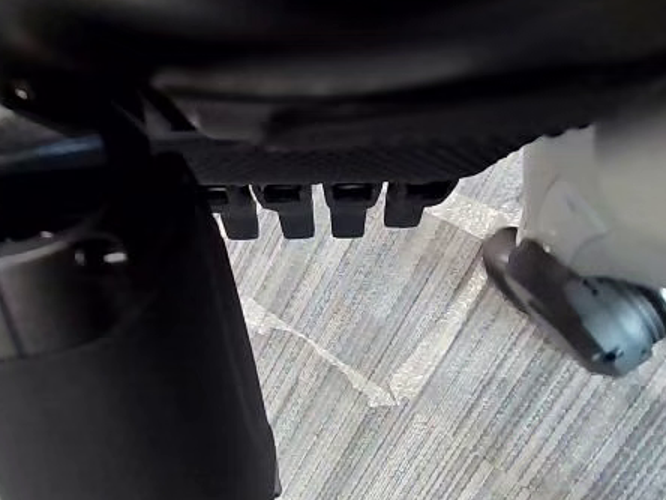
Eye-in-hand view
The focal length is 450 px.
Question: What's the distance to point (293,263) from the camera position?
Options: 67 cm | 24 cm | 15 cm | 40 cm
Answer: 67 cm

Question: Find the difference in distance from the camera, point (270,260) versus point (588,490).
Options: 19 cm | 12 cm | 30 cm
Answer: 19 cm

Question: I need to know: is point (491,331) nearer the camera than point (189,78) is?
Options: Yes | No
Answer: No

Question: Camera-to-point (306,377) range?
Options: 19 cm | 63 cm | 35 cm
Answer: 63 cm

